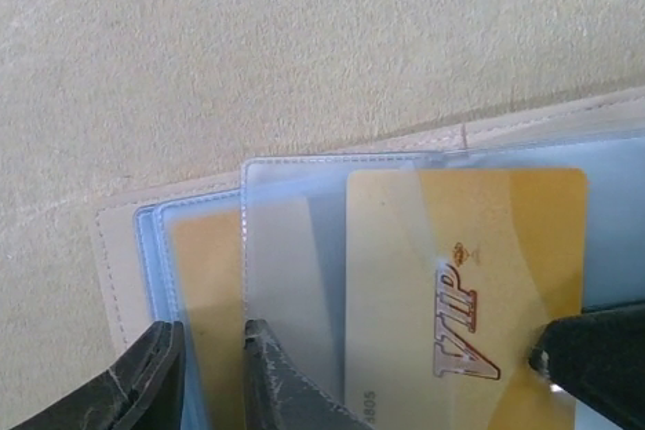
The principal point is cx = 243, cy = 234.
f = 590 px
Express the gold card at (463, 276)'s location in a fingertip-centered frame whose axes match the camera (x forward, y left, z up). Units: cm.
(-1.2, -5.9, 1.5)

